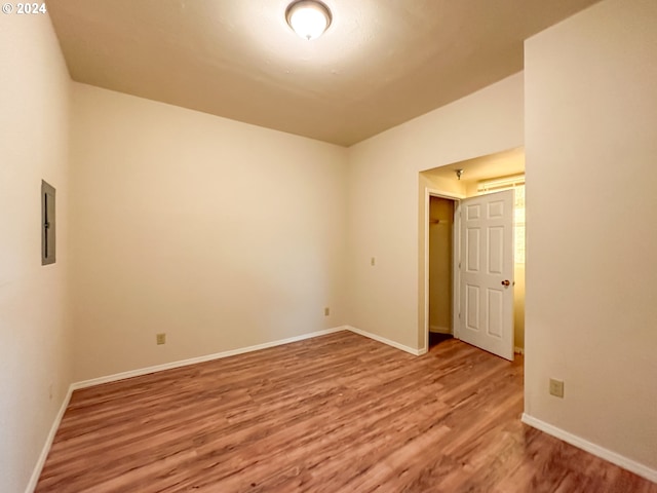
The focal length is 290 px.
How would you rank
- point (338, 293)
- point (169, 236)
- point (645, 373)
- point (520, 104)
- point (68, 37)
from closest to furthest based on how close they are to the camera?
point (645, 373)
point (68, 37)
point (520, 104)
point (169, 236)
point (338, 293)

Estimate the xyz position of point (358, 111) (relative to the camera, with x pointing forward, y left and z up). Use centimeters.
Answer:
(326, -34, 153)

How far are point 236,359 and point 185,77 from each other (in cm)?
294

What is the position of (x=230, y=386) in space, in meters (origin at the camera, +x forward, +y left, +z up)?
(2.72, 0.93, -1.33)

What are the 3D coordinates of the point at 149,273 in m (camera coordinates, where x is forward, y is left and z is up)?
(2.98, 1.86, -0.28)

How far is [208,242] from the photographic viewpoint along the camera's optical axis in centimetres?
332

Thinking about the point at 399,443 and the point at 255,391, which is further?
the point at 255,391

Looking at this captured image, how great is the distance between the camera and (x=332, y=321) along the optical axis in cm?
438

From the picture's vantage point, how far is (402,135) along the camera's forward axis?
3625mm

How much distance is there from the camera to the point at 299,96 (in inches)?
115

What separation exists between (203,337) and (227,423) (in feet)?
4.39

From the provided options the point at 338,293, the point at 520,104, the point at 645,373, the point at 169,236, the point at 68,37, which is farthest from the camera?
the point at 338,293

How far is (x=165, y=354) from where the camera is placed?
3.08 meters

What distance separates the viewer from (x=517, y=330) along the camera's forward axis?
359cm

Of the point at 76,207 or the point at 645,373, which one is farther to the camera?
the point at 76,207

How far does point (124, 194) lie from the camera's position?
2855 mm

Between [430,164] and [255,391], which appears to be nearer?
[255,391]

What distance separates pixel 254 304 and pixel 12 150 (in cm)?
263

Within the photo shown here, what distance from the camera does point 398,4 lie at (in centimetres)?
179

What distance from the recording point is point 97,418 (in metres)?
2.21

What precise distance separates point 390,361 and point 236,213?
253 centimetres

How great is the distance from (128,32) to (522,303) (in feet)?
15.4

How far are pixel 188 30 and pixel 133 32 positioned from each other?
0.40 meters
